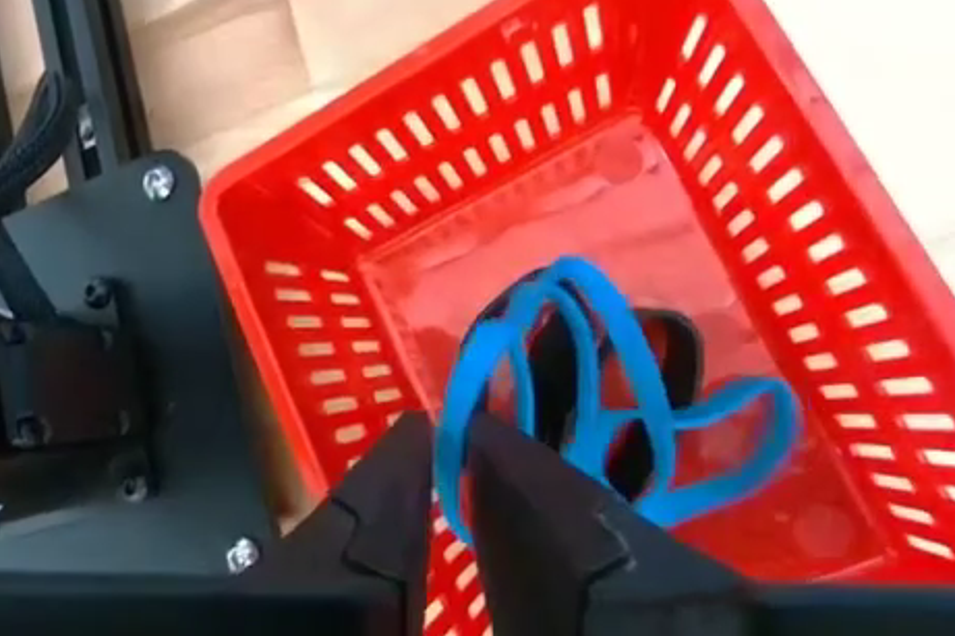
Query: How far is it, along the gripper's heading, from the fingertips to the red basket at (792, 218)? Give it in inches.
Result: 1.3
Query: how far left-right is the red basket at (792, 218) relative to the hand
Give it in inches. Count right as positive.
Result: +2.7
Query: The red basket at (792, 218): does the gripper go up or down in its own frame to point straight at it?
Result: up
